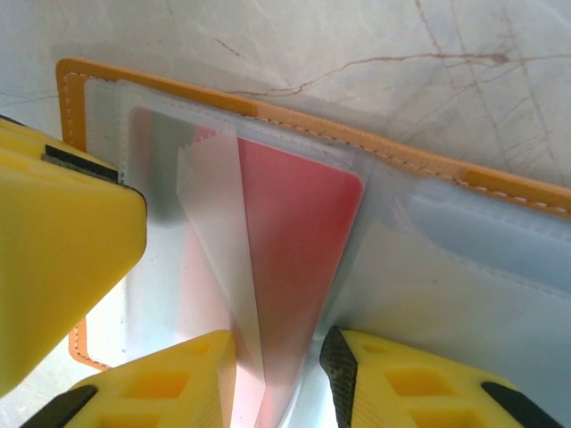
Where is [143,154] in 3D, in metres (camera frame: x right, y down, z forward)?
(-0.033, -0.014, 0.084)

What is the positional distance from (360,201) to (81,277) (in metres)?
0.054

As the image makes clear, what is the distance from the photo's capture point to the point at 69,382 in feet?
0.525

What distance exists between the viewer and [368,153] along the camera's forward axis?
70 millimetres

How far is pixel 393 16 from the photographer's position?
0.062 m

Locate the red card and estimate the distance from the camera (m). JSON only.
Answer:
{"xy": [295, 214], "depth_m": 0.074}

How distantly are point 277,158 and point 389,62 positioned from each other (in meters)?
0.028

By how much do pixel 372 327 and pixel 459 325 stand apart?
18mm

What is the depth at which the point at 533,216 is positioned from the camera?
2.51 inches

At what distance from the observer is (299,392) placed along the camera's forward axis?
0.298 ft

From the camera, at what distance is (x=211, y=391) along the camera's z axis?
0.065 m

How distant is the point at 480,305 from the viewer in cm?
7.1

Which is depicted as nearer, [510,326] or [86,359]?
[510,326]

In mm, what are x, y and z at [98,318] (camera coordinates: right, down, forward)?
(-61, 35, 117)

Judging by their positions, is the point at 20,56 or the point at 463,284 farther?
the point at 20,56

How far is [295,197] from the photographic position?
0.239ft
